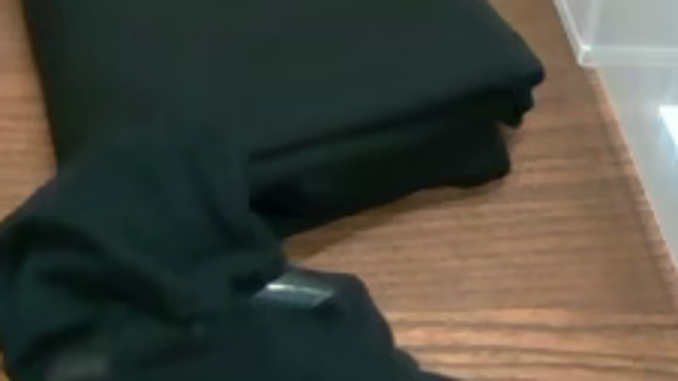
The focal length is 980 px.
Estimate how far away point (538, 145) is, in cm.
38.1
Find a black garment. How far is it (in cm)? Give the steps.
Position in the image: (310, 43)
Edges: (34, 53), (504, 27)
Span in the image = sqrt((504 - 34)**2 + (53 - 27)**2) = 471 px
Physical span ~ 17.2 cm
Depth = focal length * physical span / span in the image = 980 * 17.2 / 471 = 35.8 cm
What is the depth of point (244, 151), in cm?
28.8
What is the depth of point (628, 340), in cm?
31.1
